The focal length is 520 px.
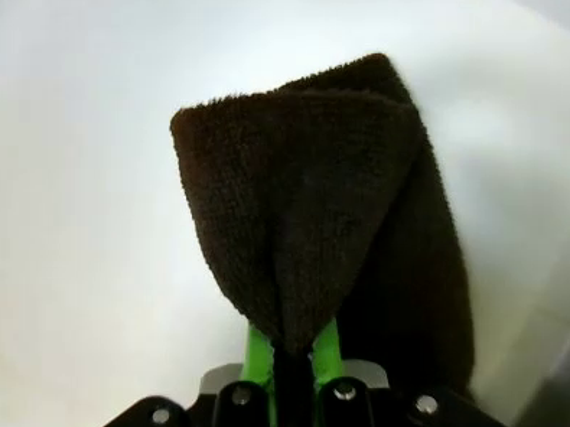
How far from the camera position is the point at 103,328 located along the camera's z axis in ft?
0.636

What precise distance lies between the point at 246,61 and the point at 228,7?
0.063 ft

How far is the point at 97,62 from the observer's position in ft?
0.580

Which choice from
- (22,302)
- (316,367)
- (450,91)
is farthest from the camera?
(22,302)

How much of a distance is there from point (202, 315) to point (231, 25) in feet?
0.328

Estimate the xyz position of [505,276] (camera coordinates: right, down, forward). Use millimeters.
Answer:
(70, 21, 157)

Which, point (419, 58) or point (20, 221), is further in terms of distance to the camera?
point (20, 221)

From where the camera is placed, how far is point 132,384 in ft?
0.641

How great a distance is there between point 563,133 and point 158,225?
13.8 cm

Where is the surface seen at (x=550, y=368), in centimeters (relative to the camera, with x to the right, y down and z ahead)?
(8.9, 5.3, 15.7)

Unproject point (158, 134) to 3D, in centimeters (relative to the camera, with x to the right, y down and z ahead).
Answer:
(-4.3, -2.7, 17.6)

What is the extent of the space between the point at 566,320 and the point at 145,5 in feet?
0.586

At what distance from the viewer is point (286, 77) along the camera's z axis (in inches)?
6.41

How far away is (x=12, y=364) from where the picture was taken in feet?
0.689

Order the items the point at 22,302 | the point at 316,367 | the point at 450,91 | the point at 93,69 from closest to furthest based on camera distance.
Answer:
the point at 316,367 → the point at 450,91 → the point at 93,69 → the point at 22,302

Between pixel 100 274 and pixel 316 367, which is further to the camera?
pixel 100 274

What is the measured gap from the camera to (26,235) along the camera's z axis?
19.6cm

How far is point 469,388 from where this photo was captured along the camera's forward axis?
0.540 ft

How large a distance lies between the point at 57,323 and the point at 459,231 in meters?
0.158

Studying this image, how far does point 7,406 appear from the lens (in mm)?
216

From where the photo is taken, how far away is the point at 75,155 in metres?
0.184

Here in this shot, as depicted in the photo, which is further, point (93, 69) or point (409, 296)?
point (93, 69)

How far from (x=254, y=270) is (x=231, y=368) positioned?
0.024m
